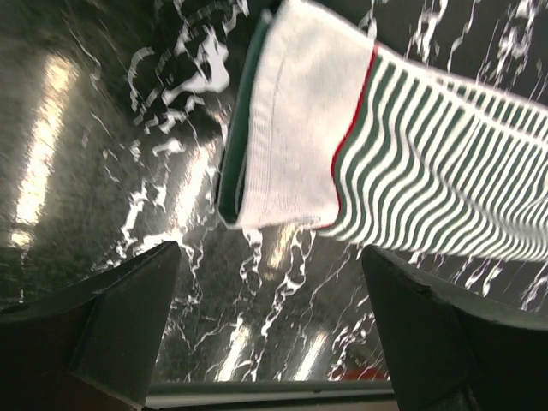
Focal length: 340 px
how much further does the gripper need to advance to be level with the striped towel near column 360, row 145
15 centimetres

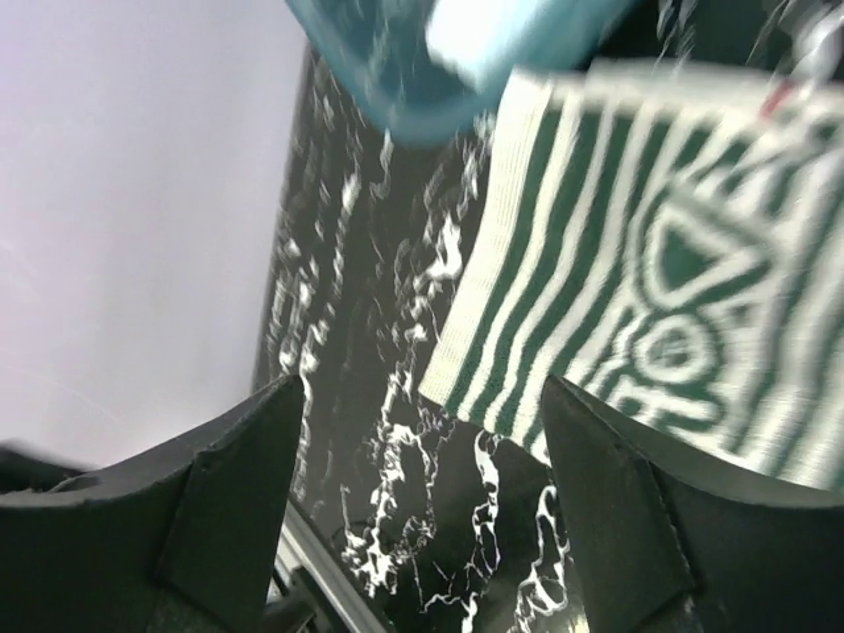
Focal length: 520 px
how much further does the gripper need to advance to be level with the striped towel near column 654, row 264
8 centimetres

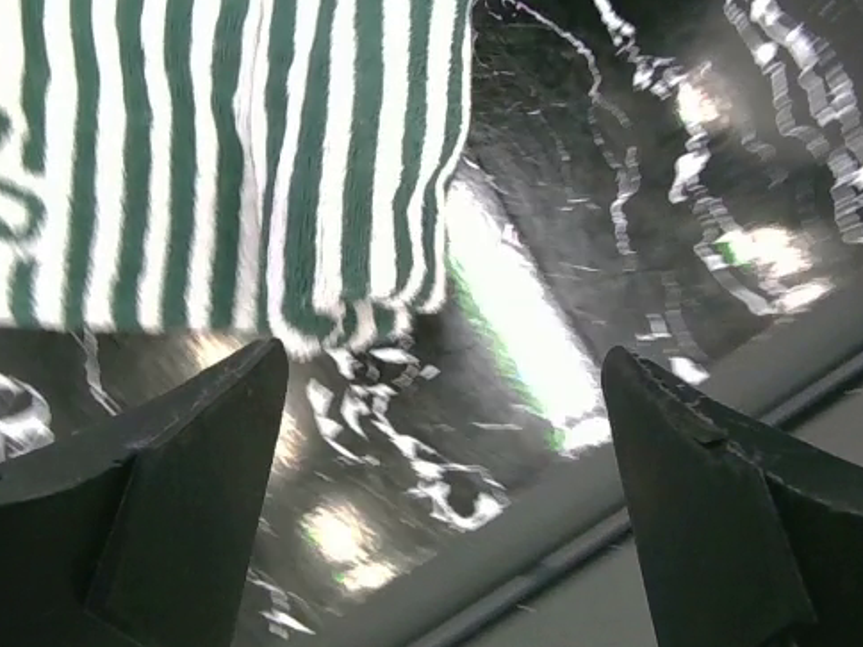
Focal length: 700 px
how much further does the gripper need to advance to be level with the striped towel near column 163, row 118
11 centimetres

